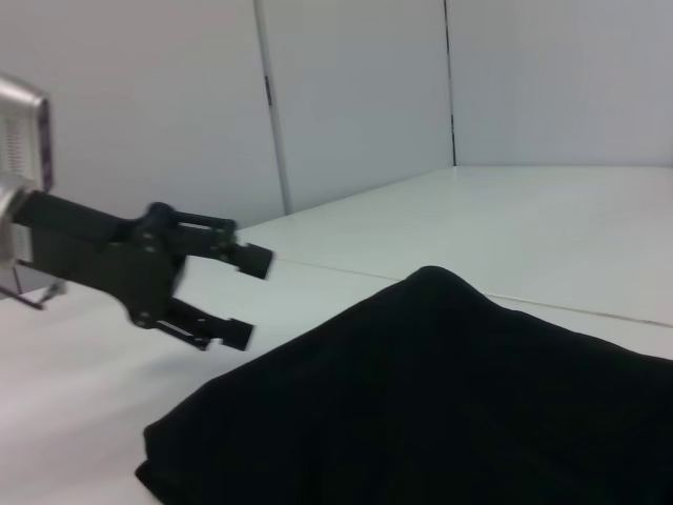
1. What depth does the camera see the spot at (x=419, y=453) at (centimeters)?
32.2
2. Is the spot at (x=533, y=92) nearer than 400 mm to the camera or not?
no
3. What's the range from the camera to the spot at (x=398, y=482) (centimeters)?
30.4
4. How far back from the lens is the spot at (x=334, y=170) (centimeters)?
104.8
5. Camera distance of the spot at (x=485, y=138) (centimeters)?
114.5
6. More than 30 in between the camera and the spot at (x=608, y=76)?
yes
